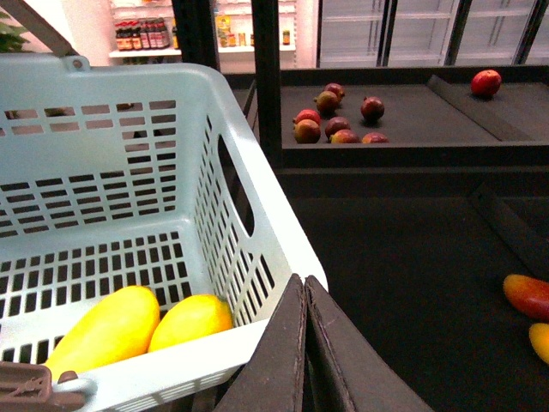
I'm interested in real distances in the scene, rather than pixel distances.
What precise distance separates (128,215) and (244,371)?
384 millimetres

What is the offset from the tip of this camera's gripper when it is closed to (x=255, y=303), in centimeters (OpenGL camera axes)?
(-2.2, -4.5, -14.7)

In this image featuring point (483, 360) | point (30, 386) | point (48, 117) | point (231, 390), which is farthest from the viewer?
point (483, 360)

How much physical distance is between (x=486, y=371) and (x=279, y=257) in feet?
1.491

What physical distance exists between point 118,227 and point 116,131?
0.124 meters

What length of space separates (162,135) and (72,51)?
0.339 feet

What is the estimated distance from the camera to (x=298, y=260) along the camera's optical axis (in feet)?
0.621

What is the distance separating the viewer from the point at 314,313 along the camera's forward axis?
3.22 inches

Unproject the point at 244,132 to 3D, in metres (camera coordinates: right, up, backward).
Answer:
(-0.024, 0.061, -0.267)

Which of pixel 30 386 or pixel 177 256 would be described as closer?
pixel 30 386

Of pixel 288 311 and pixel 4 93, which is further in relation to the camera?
pixel 4 93

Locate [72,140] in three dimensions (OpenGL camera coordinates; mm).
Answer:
(-193, 67, -323)

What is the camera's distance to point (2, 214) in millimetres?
344

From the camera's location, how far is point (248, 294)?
258 mm

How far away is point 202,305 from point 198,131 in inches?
6.71

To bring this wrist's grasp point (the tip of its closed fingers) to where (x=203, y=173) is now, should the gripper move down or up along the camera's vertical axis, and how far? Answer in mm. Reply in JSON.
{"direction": "up", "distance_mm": 58}

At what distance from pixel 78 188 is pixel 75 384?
0.934ft

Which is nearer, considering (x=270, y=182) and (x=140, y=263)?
(x=270, y=182)

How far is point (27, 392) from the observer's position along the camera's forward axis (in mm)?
120

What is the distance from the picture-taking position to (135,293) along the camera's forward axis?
1.005 feet

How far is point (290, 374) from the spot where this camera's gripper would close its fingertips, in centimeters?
3.8

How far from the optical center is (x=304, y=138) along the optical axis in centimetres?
101.6

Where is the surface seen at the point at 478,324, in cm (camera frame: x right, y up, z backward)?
(32.4, -18.2, -53.8)

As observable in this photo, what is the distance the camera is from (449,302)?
574 mm

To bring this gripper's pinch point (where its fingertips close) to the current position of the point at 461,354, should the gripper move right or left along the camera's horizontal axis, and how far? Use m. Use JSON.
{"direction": "right", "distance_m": 0.267}

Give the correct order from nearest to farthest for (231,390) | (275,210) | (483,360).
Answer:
(231,390), (275,210), (483,360)

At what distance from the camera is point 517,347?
1.670 feet
